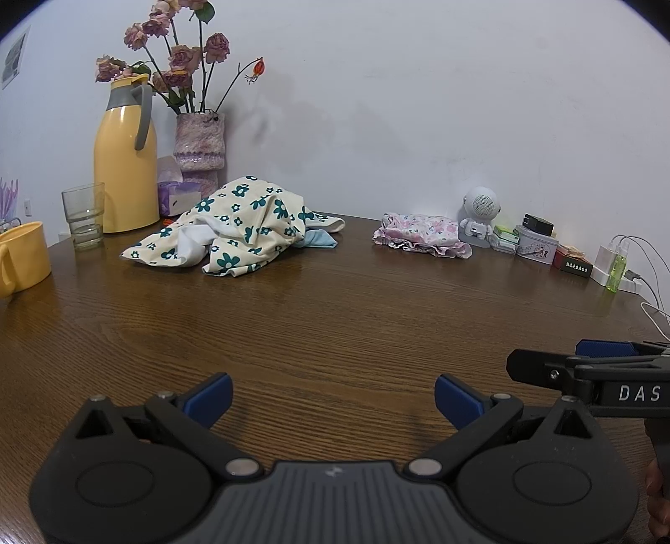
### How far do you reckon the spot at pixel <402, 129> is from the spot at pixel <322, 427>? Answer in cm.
My estimate is 67.1 cm.

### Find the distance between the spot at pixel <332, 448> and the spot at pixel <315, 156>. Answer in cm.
About 68.4 cm apart.

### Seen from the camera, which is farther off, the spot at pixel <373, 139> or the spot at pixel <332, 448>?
The spot at pixel <373, 139> sits farther back.

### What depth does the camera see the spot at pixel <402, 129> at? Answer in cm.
Around 62.7 cm.

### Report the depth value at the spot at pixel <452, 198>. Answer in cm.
Looks like 67.3 cm.

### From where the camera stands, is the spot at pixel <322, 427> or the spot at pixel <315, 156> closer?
The spot at pixel <322, 427>, I think.

